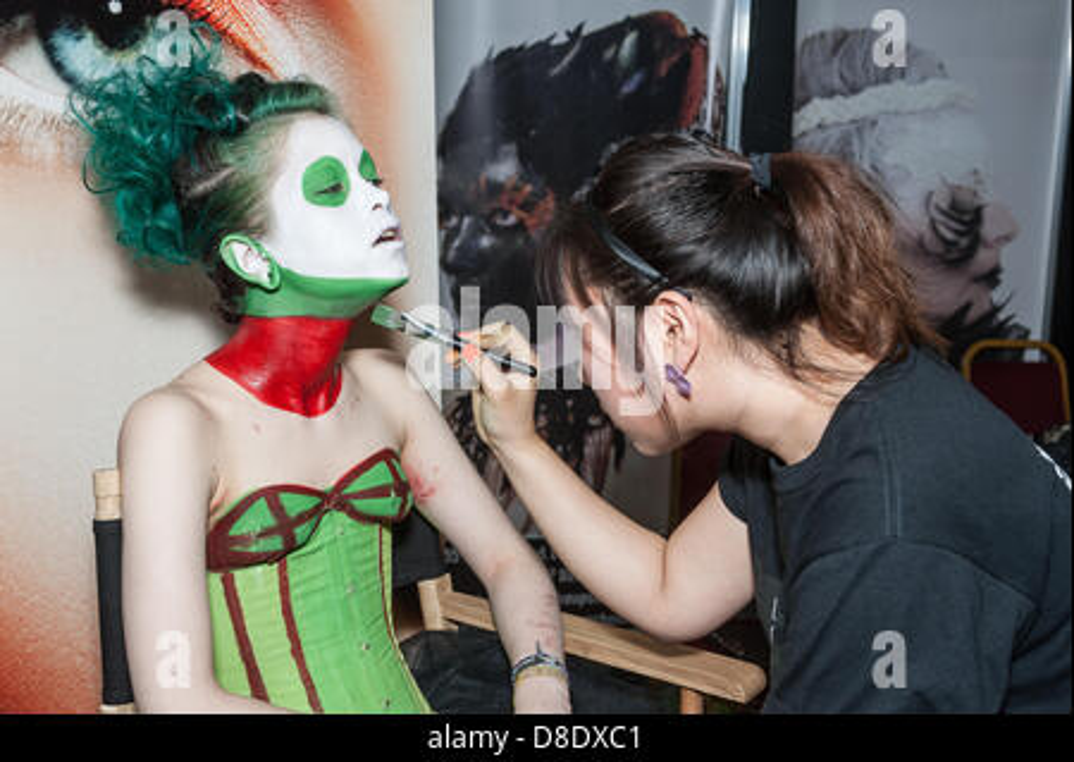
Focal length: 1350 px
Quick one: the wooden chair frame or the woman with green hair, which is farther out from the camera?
the wooden chair frame
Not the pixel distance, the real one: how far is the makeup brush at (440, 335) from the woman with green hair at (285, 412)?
approx. 17 cm
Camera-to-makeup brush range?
approx. 132 cm
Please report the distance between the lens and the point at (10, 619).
approx. 136 cm
